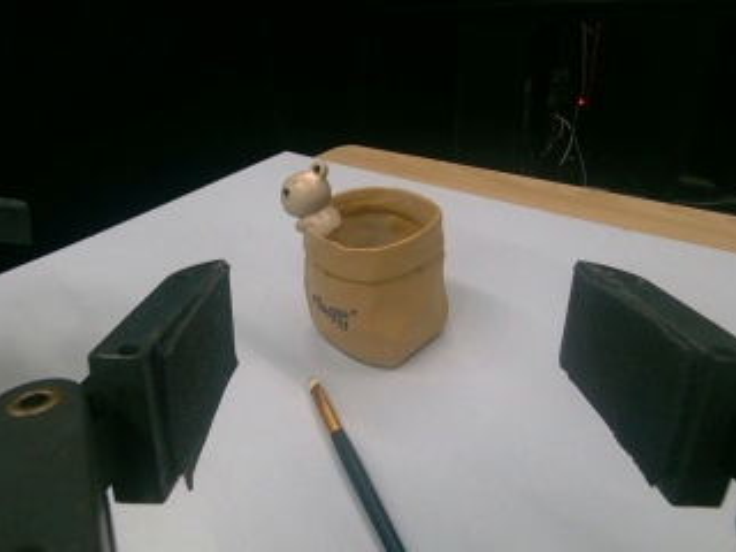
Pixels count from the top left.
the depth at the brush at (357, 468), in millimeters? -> 218 mm
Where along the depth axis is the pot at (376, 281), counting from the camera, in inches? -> 9.7 in
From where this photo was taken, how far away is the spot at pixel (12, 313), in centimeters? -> 37.0 cm
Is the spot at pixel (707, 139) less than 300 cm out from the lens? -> Yes
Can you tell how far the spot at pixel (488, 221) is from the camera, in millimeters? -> 406 mm
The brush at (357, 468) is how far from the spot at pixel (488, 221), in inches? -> 9.8 in
